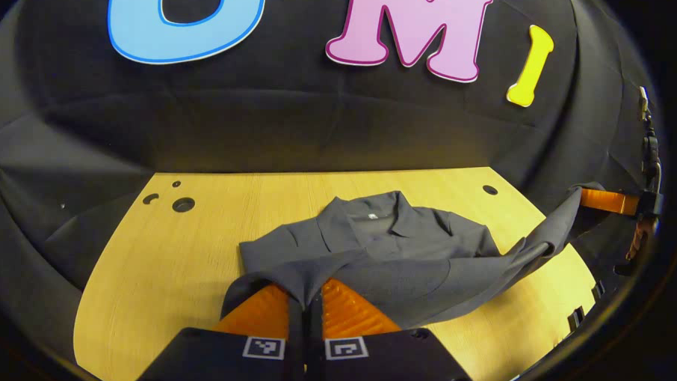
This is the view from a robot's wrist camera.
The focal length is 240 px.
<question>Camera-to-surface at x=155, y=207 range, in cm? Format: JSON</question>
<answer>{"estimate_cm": 41.8}</answer>
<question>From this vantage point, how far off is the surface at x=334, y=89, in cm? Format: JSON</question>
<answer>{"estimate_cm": 41.8}</answer>
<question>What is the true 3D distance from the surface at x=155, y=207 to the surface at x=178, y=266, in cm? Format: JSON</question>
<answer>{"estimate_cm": 20.0}</answer>
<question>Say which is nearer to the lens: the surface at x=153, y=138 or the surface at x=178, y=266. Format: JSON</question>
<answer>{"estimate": "surface at x=178, y=266"}</answer>
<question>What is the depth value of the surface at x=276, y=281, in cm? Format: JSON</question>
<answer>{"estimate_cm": 13.4}</answer>
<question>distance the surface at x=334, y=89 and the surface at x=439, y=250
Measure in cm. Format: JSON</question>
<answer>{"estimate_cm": 40.8}</answer>
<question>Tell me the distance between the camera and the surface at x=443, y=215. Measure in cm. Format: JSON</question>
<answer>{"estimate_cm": 51.0}</answer>
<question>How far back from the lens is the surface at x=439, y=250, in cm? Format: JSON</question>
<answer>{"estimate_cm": 43.4}</answer>
